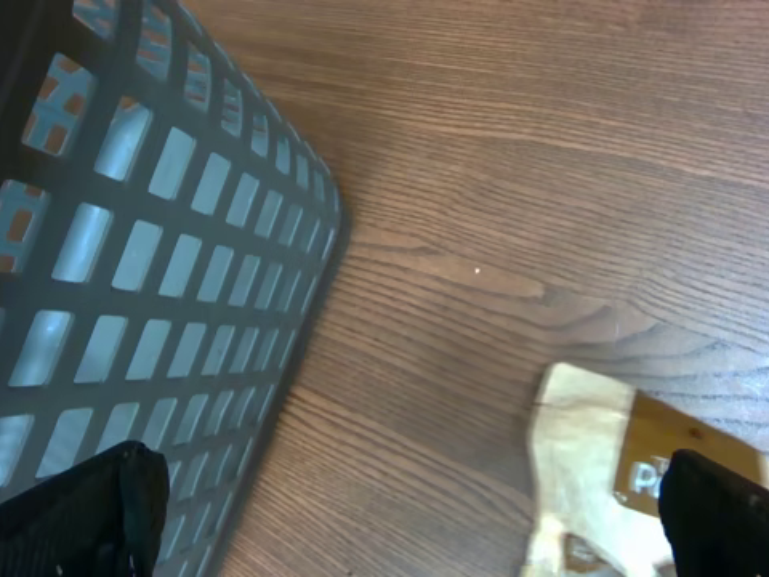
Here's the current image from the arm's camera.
### Do you need to move left to be aligned with the brown snack bag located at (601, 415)? Yes or no?
no

### How far do I need to slide sideways to line up with the grey plastic lattice basket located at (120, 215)? A rough figure will do.
left by 97 mm

### How far must the end effector move forward until its tips are level with the brown snack bag? A rough figure will do.
156 mm

### Up or down in the image to point at the grey plastic lattice basket?
up

